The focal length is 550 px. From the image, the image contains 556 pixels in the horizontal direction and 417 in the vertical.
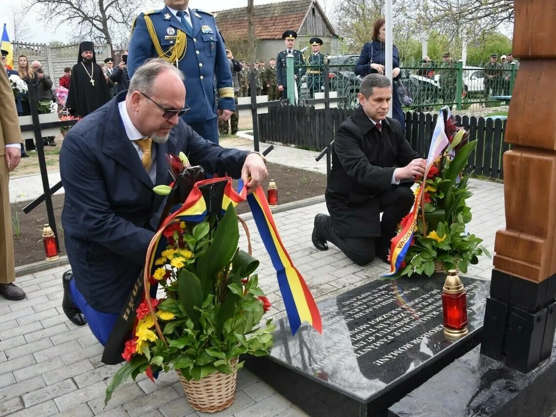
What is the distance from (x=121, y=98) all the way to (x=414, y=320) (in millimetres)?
2019

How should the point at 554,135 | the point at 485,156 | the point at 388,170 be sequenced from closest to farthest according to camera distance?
1. the point at 554,135
2. the point at 388,170
3. the point at 485,156

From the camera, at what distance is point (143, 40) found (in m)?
4.38

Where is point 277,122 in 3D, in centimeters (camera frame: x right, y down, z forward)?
(-2, -178, 1141)

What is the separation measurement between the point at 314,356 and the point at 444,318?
2.38 ft

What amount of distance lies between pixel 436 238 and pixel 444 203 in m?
0.28

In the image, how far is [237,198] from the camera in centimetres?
255

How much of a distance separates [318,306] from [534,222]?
1.40 metres

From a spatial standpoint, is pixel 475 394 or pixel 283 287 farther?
pixel 283 287

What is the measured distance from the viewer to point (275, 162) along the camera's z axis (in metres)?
9.62

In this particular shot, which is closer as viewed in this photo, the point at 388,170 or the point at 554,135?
the point at 554,135

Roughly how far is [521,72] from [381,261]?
2525 mm

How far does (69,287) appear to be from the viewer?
3.35 metres

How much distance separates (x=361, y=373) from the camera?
2572mm

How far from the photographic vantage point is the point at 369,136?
443 cm

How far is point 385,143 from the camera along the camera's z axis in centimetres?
446

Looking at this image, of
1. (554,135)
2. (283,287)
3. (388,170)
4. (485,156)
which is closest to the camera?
(554,135)

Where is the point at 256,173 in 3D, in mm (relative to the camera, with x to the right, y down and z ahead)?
(-106, -177, 2752)

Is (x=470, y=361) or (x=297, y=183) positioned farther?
(x=297, y=183)

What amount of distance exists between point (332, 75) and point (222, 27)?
2445 centimetres

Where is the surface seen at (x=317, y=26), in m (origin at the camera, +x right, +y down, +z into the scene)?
(2.79, -12.79, 38.56)

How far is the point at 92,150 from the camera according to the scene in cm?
265

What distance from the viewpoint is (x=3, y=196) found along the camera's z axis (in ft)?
13.0
